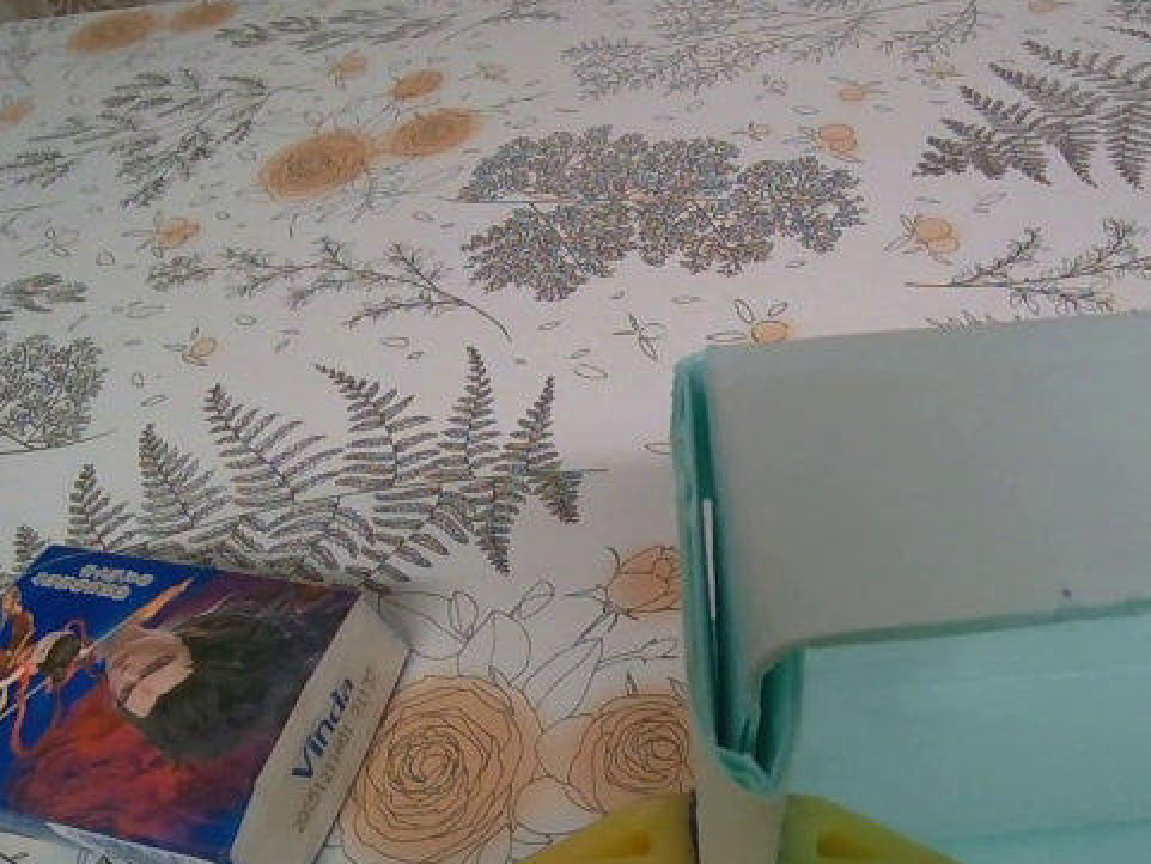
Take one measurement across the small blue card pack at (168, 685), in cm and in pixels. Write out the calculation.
Real size ~ 5.4 cm
Edge pixels: (129, 857), (196, 568)
Size in pixels = sqrt((196 - 129)**2 + (857 - 568)**2) = 297 px
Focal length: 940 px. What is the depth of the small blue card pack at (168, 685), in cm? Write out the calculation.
Depth = focal length * real size / size in pixels = 940 * 5.4 / 297 = 17.1 cm
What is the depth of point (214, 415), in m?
0.250
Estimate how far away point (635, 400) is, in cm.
23.7
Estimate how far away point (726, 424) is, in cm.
7.5
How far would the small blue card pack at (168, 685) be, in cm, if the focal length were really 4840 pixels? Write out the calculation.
Depth = focal length * real size / size in pixels = 4840 * 5.4 / 297 = 88.0 cm
